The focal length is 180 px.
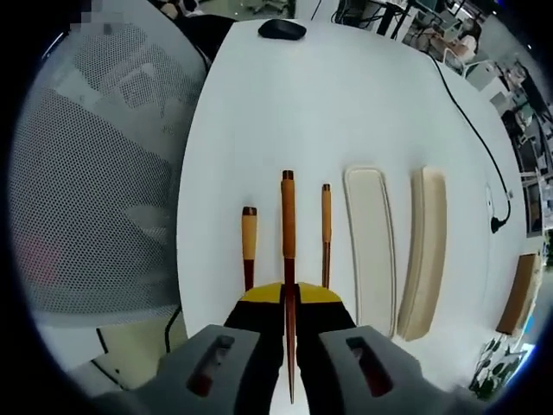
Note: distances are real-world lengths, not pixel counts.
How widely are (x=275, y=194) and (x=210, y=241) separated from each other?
0.091m

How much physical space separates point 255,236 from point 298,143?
121mm

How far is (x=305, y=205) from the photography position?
0.655 ft

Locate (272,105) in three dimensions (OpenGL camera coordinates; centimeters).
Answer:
(-1.8, 13.3, -22.5)

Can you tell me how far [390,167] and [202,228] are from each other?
24.7cm

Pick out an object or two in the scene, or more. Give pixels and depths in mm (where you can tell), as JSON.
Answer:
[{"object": "black mouse", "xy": [282, 28]}, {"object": "pale handle", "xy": [250, 249], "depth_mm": 183}, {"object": "long slim wooden utensil", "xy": [288, 220], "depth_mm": 125}, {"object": "white table", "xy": [276, 113], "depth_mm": 222}, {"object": "cream cutlery case tray", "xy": [371, 247], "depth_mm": 192}, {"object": "grey mesh chair", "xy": [95, 173]}]

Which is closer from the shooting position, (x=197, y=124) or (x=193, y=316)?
(x=193, y=316)

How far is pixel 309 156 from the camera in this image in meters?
0.210

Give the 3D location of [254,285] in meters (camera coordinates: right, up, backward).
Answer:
(-0.034, -0.090, -0.181)

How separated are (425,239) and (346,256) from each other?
11.3 cm

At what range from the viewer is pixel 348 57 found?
0.842ft

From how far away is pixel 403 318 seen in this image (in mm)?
170

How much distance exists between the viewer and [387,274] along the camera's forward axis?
0.608ft

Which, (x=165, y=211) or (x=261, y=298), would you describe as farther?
(x=165, y=211)

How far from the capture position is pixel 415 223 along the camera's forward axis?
193 mm

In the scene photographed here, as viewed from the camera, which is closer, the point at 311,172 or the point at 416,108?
the point at 311,172

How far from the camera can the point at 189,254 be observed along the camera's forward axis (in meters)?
0.185

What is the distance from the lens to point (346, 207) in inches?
7.89
